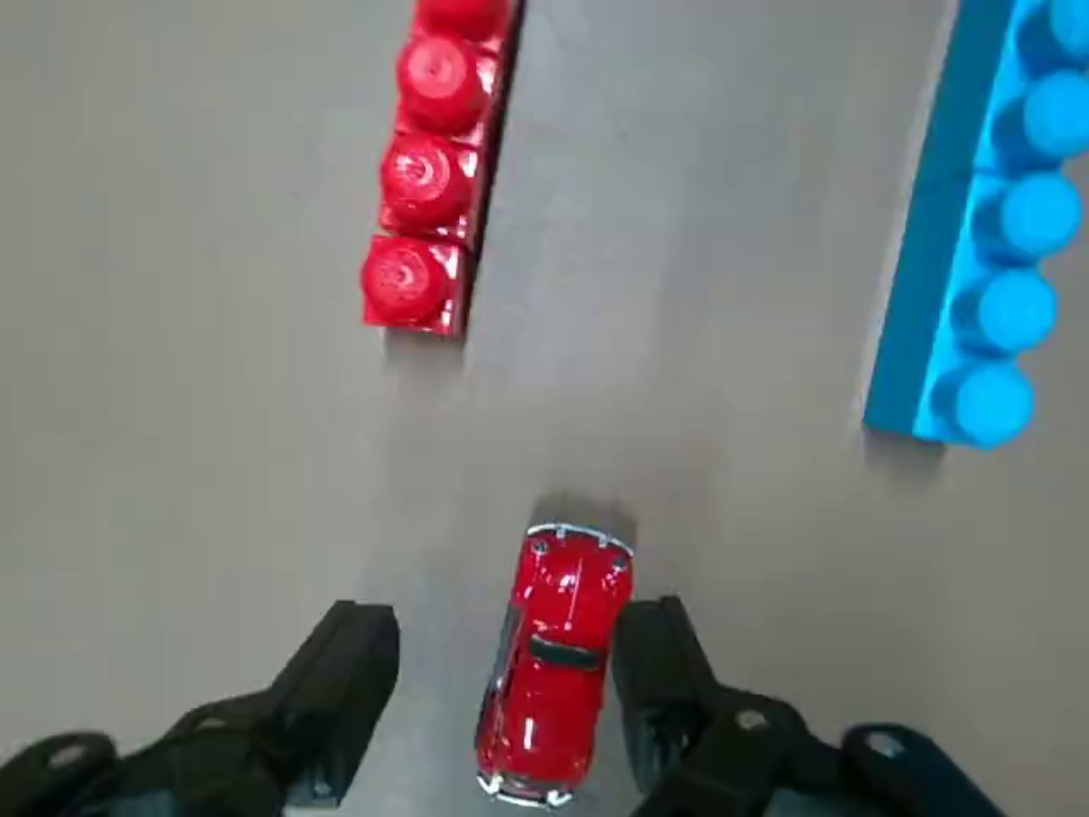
[request] With axes x right, y up, z backward, give the vector in cm that goes from the camera to the car.
[reply] (0.8, -5.9, -24.1)
